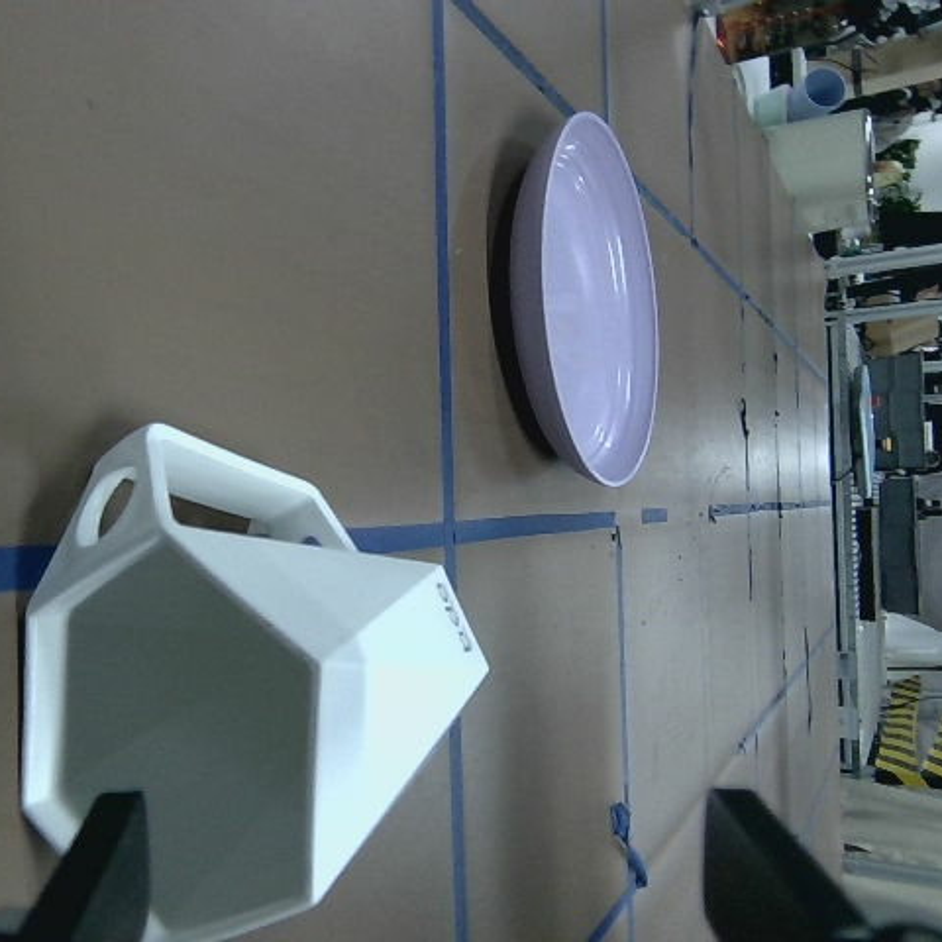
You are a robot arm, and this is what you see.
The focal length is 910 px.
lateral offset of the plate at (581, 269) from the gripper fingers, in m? 0.115 meters to the right, approximately.
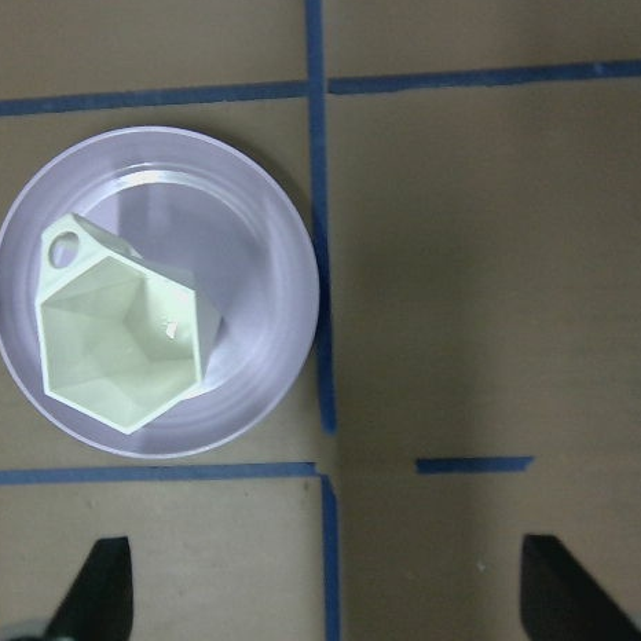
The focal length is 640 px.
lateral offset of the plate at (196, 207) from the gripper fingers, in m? 0.064 meters to the left, approximately.
